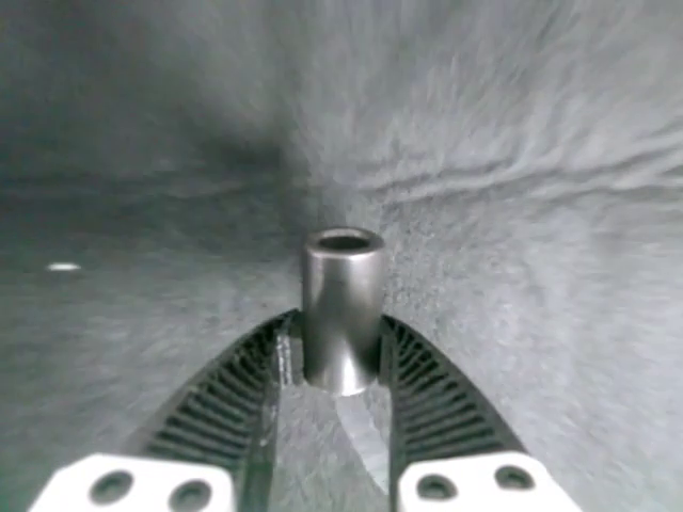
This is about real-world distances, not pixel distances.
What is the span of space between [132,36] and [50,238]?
8.5cm

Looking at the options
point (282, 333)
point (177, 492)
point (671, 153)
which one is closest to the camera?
point (177, 492)

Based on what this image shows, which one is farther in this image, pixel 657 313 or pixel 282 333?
pixel 657 313

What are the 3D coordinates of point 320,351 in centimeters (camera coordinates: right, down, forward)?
(-0.4, 2.7, 12.6)

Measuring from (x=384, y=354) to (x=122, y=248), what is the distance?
125mm

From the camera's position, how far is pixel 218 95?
18.2 cm

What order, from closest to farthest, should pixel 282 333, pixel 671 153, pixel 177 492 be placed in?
pixel 177 492, pixel 282 333, pixel 671 153

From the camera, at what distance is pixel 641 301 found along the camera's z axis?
197 millimetres

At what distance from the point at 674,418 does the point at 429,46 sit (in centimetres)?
18.5

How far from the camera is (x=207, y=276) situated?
0.647 ft

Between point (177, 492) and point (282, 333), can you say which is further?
point (282, 333)

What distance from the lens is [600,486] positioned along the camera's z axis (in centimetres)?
21.2

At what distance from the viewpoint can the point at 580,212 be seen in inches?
7.54

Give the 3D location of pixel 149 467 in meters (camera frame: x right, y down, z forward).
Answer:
(-0.029, 0.034, 0.076)

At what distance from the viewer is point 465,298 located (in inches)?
7.81

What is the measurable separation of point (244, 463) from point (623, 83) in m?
0.184

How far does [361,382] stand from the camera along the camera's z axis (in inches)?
5.02

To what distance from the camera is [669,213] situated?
19.0cm

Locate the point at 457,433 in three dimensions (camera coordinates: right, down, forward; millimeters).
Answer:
(22, 34, 89)

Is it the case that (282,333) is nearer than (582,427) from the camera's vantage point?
Yes

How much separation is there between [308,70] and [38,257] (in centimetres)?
13.0

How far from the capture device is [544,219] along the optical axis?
192 mm

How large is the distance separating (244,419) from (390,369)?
36 mm
